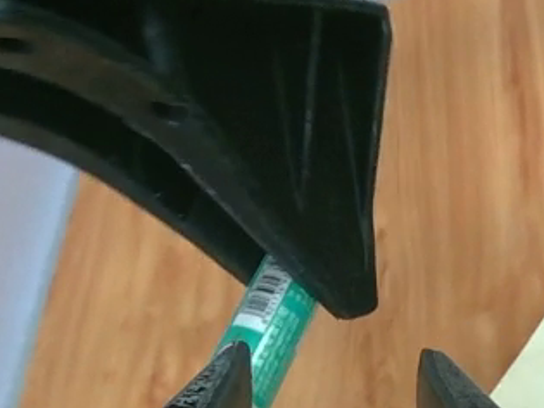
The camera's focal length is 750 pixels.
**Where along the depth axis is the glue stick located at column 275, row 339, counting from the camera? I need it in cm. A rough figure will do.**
19 centimeters

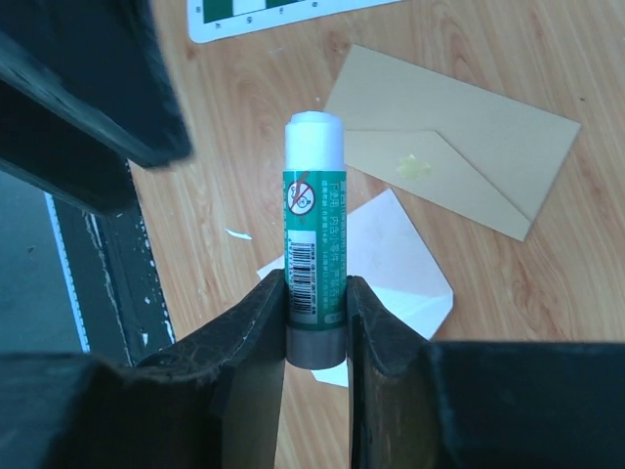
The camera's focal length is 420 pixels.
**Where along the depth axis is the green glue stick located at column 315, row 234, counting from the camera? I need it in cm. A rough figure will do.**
12 centimeters

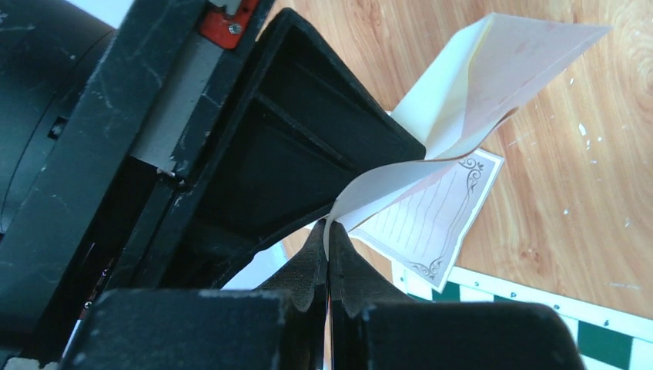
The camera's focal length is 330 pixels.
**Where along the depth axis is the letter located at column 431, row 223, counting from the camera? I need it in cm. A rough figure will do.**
38 centimeters

